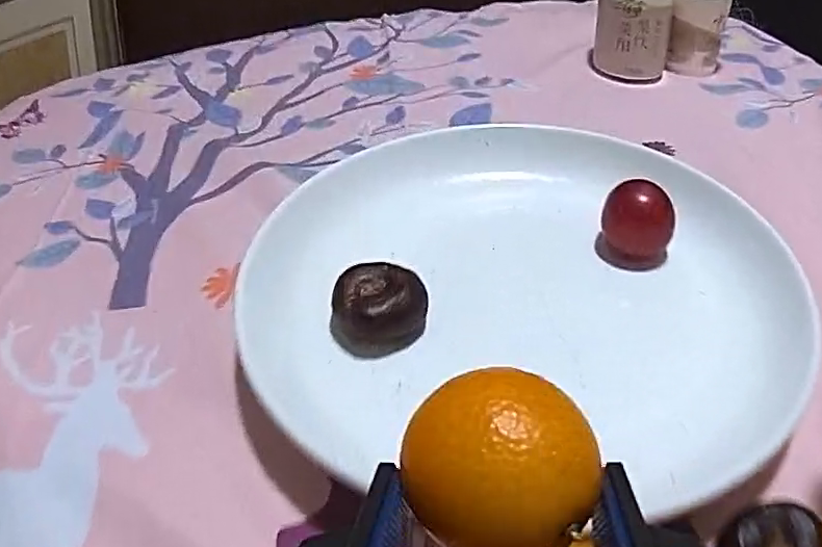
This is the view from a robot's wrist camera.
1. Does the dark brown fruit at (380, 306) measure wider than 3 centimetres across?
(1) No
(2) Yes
2
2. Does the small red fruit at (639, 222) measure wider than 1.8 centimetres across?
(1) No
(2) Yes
2
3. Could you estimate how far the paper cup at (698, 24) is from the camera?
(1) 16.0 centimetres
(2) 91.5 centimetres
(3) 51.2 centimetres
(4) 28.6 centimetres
3
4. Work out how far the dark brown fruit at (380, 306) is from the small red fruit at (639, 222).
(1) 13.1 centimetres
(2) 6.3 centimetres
1
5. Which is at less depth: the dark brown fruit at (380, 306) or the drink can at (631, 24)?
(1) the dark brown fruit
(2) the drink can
1
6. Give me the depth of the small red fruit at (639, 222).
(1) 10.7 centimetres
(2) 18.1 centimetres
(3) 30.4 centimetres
3
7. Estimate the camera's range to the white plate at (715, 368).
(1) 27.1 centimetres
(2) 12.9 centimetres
1
